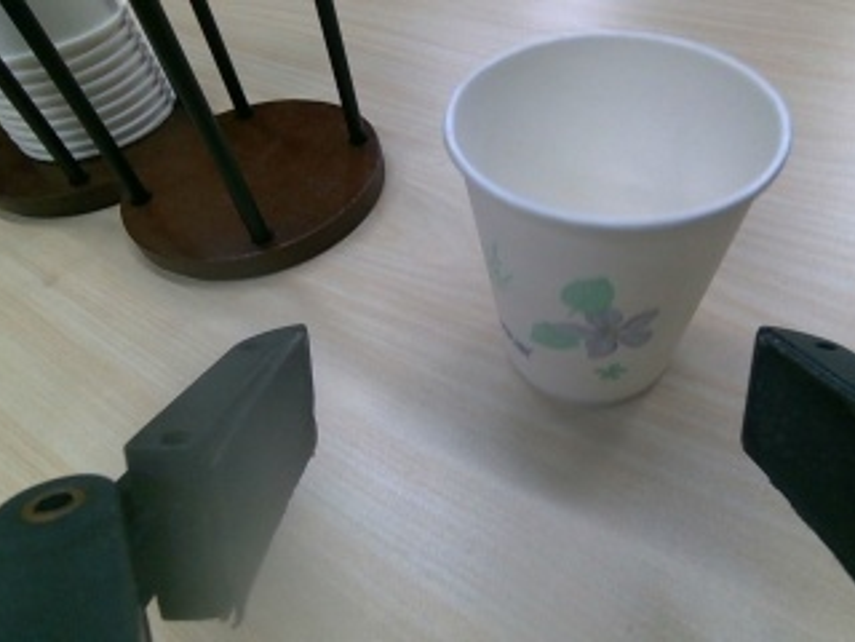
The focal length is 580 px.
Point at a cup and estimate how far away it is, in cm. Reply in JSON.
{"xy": [621, 129], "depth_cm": 15.5}
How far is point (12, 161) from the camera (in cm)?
26.0
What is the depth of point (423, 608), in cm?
13.9
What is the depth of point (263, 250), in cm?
20.8
